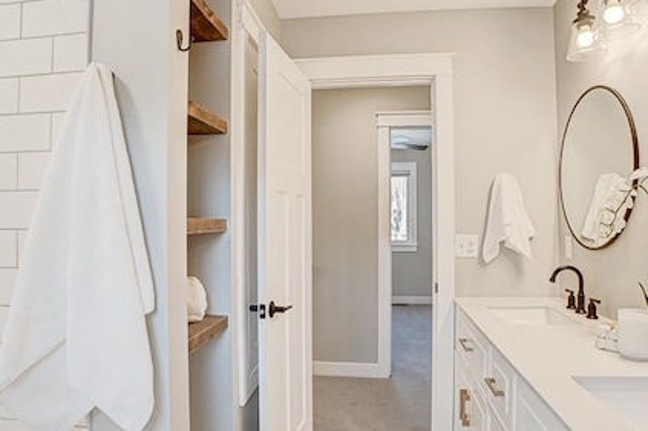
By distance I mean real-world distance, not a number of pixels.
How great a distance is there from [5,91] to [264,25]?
1.31 meters

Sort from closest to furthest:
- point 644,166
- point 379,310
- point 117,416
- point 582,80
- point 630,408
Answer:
point 117,416 → point 630,408 → point 644,166 → point 582,80 → point 379,310

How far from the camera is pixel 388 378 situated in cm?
348

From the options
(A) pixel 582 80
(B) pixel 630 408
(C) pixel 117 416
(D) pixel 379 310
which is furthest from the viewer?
(D) pixel 379 310

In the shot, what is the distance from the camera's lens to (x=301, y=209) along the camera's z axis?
2.17m

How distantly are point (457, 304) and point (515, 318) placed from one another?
0.28m

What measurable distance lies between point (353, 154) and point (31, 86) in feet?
8.75

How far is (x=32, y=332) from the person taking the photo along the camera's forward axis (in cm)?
93

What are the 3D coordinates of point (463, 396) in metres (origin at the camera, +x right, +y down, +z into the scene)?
(0.68, 0.87, 1.99)

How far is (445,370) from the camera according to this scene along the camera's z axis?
2263 mm

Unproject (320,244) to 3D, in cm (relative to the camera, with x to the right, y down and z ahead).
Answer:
(-2, 25, 358)

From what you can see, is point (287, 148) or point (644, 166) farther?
point (287, 148)

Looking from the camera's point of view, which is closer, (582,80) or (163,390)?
(163,390)

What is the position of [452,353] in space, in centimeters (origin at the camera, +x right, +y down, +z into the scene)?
(71, 76, 225)

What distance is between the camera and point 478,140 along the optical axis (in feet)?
7.45

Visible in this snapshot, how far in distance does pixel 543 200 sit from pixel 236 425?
1.90 meters

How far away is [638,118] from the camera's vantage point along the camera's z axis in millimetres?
1524

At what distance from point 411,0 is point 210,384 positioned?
7.01ft

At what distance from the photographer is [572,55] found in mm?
1792

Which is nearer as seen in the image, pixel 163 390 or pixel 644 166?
pixel 163 390

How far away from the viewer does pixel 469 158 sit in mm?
2276

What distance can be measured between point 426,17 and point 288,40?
809 millimetres

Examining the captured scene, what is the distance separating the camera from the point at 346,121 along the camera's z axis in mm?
3502
